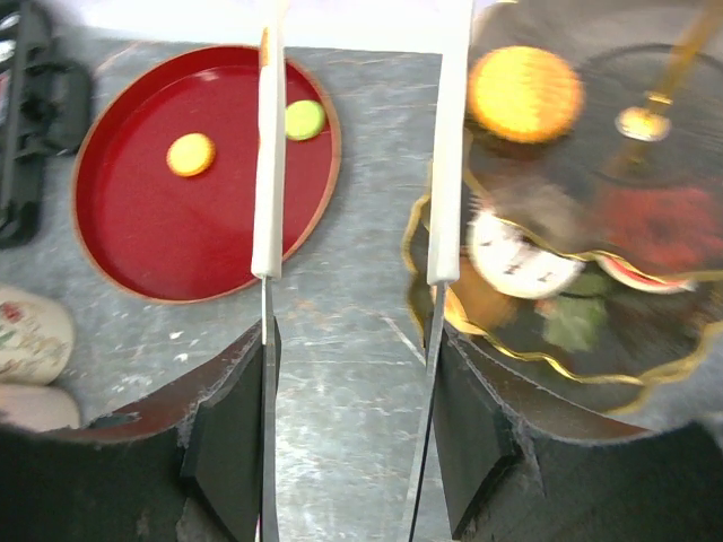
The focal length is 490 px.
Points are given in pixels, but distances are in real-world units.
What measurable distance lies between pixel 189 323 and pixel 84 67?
365 millimetres

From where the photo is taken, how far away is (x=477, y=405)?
0.084 m

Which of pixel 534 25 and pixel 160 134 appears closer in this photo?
pixel 534 25

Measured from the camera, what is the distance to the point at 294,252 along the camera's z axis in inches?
19.27

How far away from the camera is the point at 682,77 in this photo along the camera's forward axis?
205 millimetres

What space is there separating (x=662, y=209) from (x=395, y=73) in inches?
15.57

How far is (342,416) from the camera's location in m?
0.435

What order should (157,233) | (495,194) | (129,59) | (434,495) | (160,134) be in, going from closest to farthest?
(495,194) < (434,495) < (157,233) < (160,134) < (129,59)

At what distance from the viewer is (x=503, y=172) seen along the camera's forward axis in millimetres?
210

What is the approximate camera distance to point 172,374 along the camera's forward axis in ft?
1.563

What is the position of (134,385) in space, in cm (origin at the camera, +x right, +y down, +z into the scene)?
(-22.5, 11.4, 48.0)

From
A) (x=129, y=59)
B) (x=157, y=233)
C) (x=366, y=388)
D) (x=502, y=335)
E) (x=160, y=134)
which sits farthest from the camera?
(x=129, y=59)

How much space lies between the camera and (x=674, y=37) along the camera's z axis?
208 millimetres

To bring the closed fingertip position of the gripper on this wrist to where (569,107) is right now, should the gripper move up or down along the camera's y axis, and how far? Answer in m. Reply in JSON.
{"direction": "up", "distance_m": 0.088}

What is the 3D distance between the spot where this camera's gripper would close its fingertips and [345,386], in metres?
0.306

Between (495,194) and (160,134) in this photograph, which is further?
(160,134)

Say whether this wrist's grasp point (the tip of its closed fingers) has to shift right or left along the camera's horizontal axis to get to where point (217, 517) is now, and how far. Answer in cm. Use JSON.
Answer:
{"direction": "left", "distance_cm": 2.1}

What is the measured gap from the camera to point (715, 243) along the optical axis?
0.599ft

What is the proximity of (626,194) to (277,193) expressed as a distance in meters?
0.146

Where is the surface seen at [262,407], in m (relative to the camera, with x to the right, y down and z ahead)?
(-0.023, 0.032, 0.115)

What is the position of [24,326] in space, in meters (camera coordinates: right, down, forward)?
(-0.313, 0.052, 0.447)

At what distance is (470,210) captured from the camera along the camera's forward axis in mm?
318

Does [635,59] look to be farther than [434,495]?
No

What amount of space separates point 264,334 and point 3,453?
9.1cm

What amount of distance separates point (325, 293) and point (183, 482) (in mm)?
407

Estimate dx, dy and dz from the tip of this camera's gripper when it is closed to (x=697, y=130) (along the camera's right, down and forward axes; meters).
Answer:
(0.141, -0.075, 0.050)

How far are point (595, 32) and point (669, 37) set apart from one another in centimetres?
3.0
